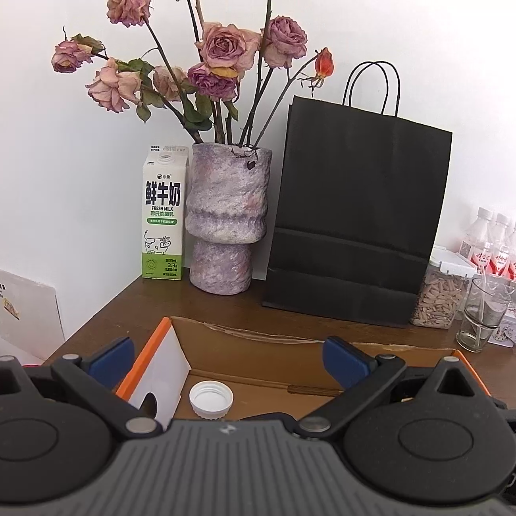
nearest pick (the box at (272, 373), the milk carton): the box
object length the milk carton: 9.2 inches
